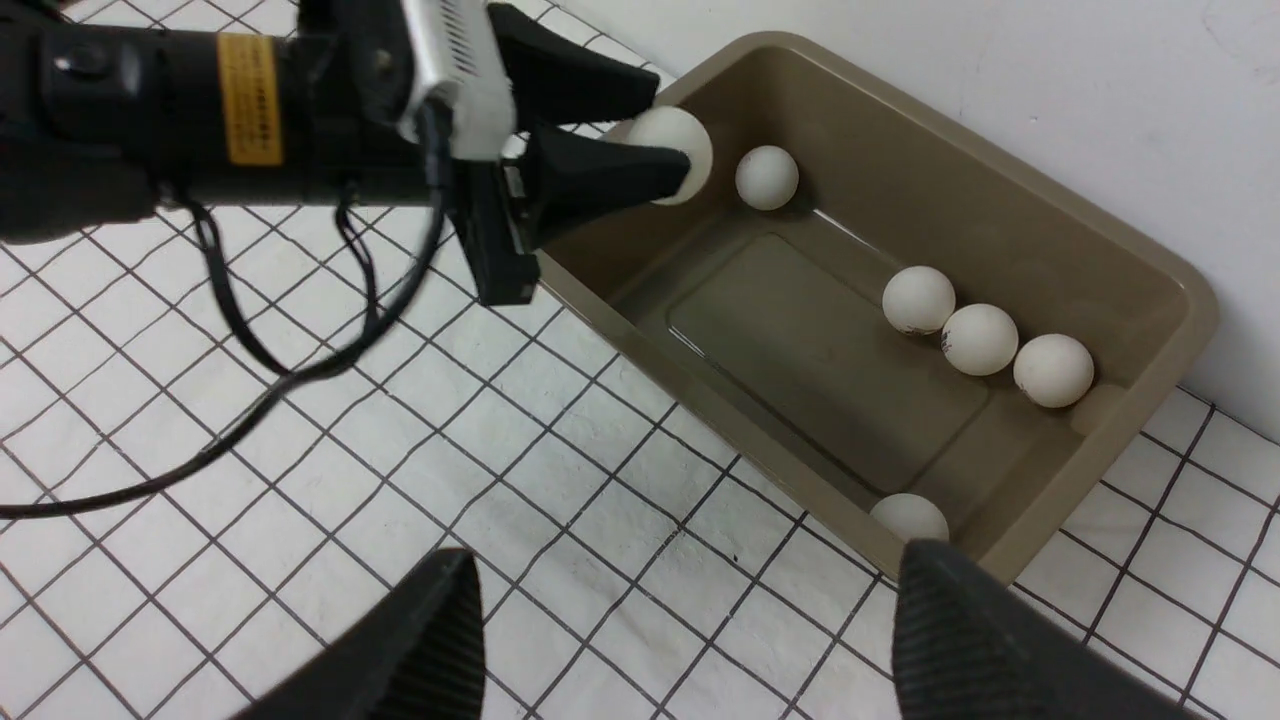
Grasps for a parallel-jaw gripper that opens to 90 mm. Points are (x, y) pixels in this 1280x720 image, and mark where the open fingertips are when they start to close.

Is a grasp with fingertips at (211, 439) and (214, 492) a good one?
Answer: Yes

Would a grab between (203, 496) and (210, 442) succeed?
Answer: Yes

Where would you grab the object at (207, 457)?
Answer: [[213, 438], [237, 473]]

